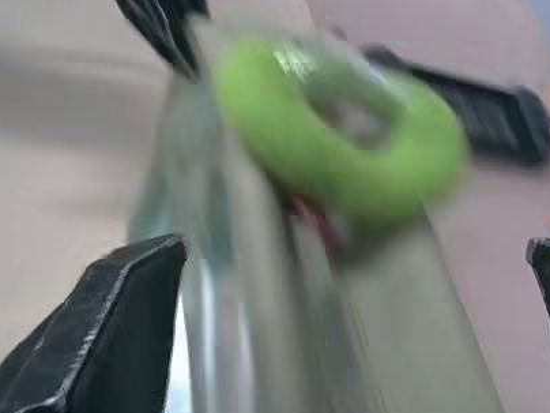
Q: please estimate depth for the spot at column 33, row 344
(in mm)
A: About 67 mm from the camera.
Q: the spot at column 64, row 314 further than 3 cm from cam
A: Yes
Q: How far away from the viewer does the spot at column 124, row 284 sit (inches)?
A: 3.0 in from the camera.
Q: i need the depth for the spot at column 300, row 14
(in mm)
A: Its depth is about 525 mm.
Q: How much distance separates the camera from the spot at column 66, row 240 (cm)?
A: About 29.8 cm.
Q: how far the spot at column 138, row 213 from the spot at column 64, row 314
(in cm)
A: Just about 25.8 cm.
